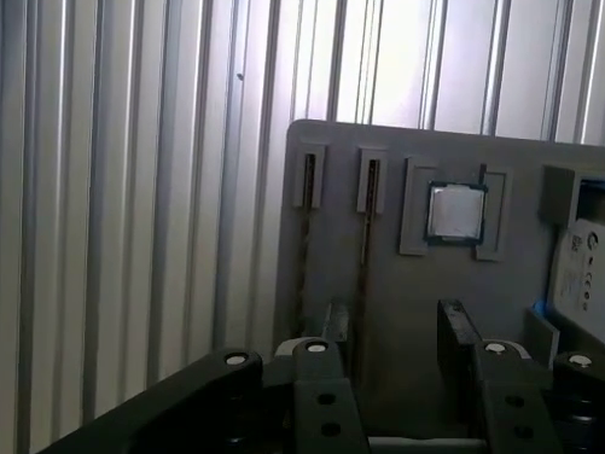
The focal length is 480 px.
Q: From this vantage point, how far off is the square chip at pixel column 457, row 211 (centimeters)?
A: ~28.5 cm
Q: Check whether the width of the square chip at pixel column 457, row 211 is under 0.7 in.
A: No
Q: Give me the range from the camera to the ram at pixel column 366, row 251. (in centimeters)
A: ~29.3 cm
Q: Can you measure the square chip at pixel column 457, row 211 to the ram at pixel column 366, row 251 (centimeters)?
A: ~6.0 cm
